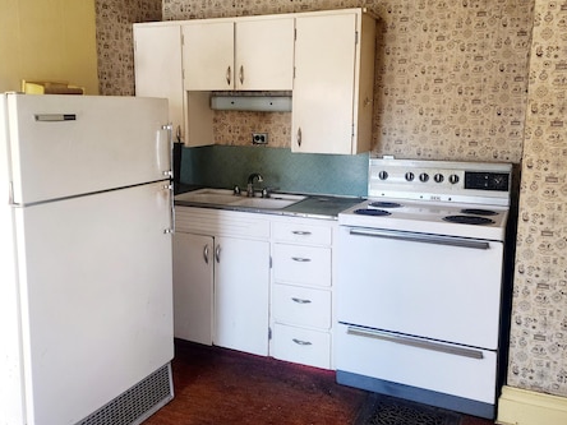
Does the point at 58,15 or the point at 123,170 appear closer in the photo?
the point at 123,170

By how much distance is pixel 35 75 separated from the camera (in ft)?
8.84

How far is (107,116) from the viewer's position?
213 centimetres

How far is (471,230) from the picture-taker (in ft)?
7.94

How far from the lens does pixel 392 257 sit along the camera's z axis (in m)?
2.60

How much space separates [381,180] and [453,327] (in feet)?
3.09

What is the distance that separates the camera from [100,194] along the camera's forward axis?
215cm

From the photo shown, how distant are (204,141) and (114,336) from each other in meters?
1.57

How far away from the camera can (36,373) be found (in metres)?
1.98

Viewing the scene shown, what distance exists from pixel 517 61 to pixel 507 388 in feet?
5.30

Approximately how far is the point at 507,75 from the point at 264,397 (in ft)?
6.79

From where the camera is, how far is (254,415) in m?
2.60

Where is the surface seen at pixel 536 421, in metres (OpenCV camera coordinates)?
(1.12, 0.92, 2.50)

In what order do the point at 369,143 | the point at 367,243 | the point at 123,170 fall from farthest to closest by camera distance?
the point at 369,143 → the point at 367,243 → the point at 123,170

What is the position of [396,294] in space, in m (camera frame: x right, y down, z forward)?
(0.53, 0.38, 2.62)

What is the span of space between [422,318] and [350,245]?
0.47 m

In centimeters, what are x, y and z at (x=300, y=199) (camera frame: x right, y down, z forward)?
(10, -8, 334)

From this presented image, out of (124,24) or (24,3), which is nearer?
(24,3)

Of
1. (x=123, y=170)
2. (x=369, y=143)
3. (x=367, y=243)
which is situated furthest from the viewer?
(x=369, y=143)

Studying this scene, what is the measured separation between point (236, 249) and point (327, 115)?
0.89 metres

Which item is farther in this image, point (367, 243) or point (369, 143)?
point (369, 143)

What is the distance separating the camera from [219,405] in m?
2.67

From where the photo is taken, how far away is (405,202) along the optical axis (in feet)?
10.0
